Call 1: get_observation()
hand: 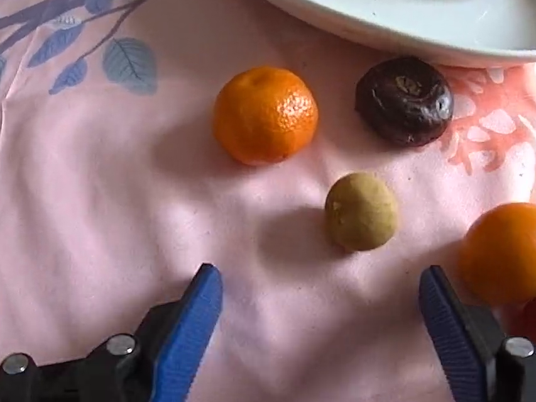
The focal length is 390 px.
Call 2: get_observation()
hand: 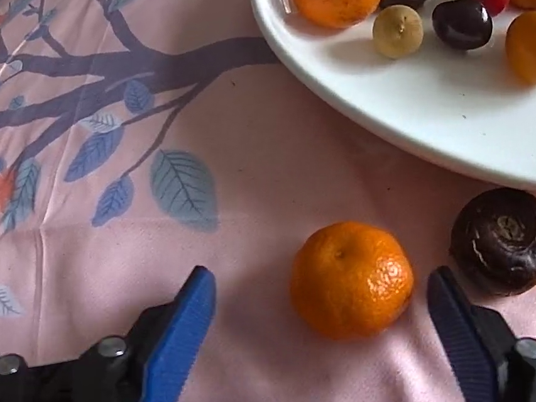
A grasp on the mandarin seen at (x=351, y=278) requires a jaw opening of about 3.7 cm.
